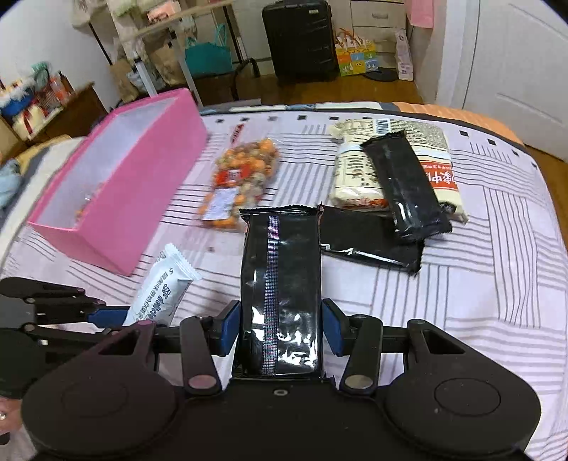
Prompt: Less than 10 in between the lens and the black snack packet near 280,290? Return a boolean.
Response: true

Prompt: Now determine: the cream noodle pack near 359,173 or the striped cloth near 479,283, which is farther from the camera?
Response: I'd go with the cream noodle pack.

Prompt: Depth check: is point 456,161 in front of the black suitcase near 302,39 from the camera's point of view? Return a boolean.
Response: true

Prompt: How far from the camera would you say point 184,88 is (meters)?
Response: Point 184,88 sits about 0.347 m away.

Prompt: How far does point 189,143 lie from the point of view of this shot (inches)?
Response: Maybe 14.9 in.

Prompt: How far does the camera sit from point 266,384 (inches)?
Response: Maybe 2.3 in.

